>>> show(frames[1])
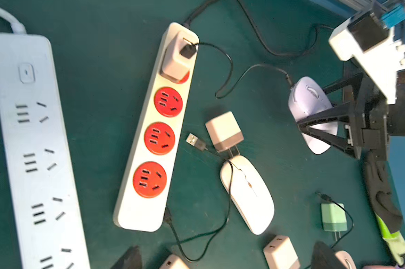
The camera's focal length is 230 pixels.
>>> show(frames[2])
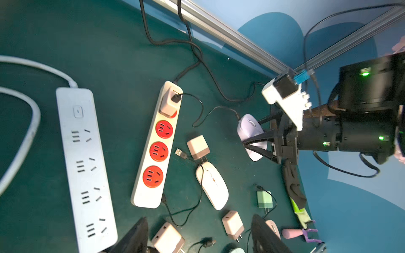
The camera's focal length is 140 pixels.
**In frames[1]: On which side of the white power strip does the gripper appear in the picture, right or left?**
right

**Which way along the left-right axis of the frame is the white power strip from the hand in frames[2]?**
left

